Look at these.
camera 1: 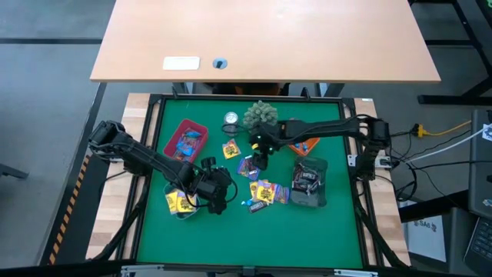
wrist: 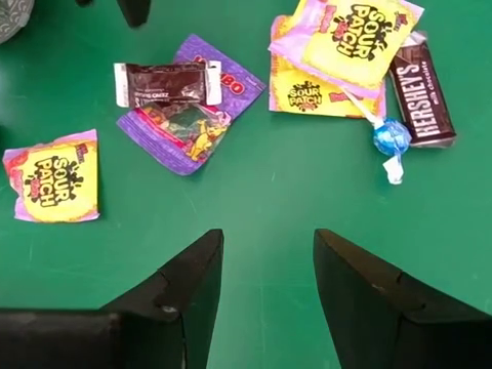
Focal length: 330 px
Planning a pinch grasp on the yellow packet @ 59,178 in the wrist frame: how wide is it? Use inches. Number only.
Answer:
2.4
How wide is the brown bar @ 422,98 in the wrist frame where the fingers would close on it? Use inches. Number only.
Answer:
1.1
